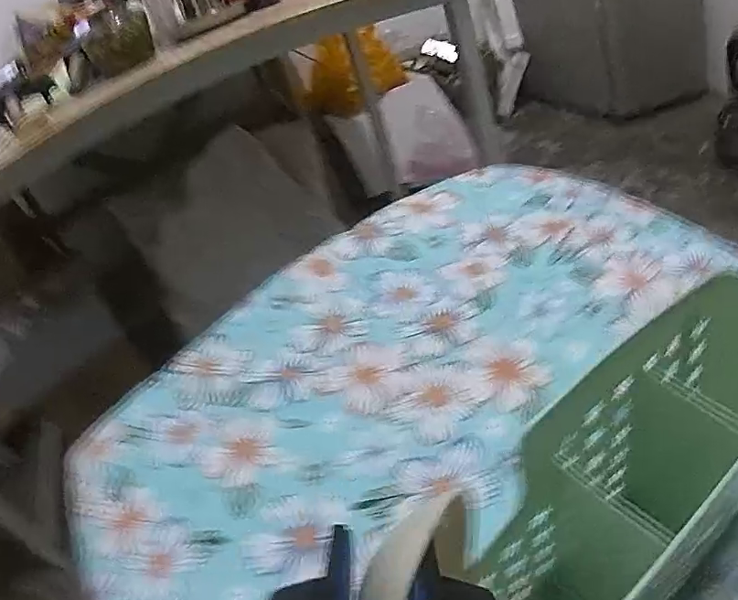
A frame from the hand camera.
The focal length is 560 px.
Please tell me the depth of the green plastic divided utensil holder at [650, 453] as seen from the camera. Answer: Looks like 230 mm.
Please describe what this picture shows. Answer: The picture shows a dark gripper with a curved cream-coloured object at its jaws, above a light blue floral surface with a green divided plastic container on the right and a cluttered table in the background.
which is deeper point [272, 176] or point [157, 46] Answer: point [272, 176]
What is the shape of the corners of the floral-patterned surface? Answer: Rounded
